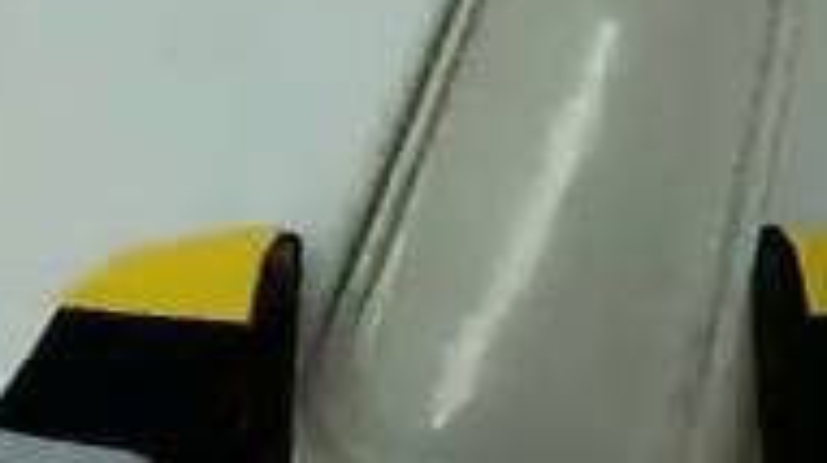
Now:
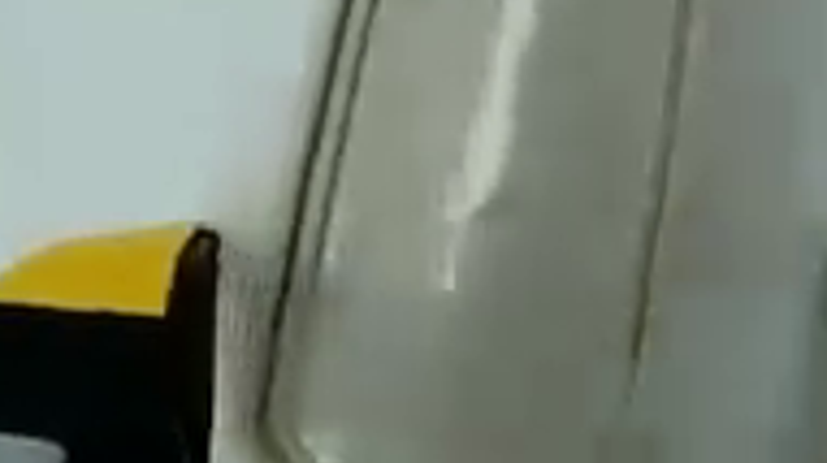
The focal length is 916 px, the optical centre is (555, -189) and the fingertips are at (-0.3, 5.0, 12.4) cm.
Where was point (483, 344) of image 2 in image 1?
[535, 367]
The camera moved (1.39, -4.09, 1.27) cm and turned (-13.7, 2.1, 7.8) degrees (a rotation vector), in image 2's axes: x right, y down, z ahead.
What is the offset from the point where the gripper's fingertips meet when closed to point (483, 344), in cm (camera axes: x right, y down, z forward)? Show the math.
Same point in image 1: (535, 367)
Lens distortion: too large to triangulate
Estimated depth ~ 11.4 cm
Right of the camera ~ -1.0 cm
Down from the camera ~ 7.6 cm
Offset = (right, down, depth) - fingertips = (-1.0, 7.6, 11.4) - (-0.3, 5.0, 12.4) = (-0.7, 2.6, -1.0) cm
Between the fingers? no
